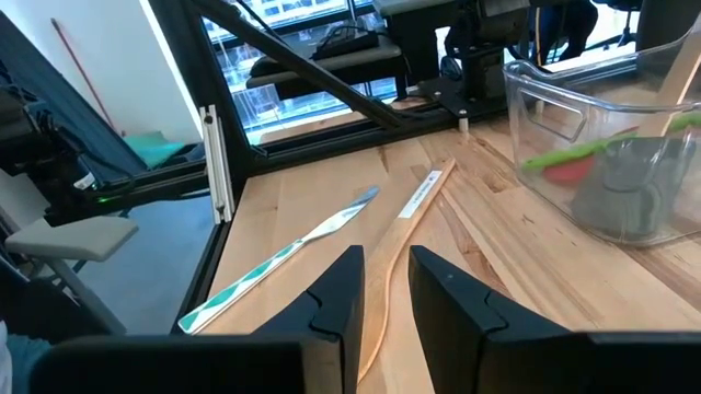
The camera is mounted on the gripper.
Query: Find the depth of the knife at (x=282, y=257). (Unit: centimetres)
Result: 31.5 cm
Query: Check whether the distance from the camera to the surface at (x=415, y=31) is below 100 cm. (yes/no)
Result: yes
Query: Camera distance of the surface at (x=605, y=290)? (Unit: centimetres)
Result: 22.2 cm
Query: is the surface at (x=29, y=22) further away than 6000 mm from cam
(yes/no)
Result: no
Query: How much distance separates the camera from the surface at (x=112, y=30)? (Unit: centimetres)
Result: 277.4 cm
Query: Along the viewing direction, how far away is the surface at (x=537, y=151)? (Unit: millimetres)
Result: 315 mm
